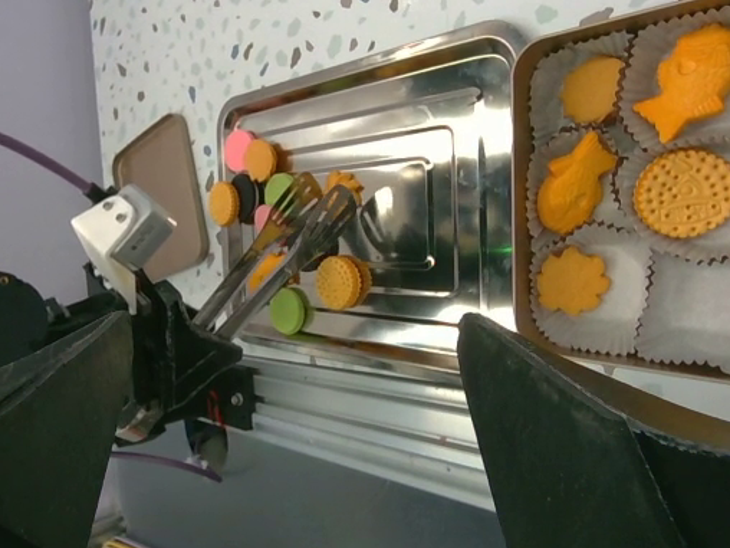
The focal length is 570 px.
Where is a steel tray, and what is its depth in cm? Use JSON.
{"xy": [413, 117], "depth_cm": 44.4}
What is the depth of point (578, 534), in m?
0.085
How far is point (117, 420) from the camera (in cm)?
13.8
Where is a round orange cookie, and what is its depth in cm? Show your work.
Location: (687, 192)
Endpoints: (686, 150), (686, 238)
Span in the image = 238 − 150 = 88 px
True span ≈ 4.7 cm
Depth = focal length × true span ÷ span in the image = 570 × 4.7 ÷ 88 = 30.4 cm
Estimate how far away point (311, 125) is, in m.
0.526
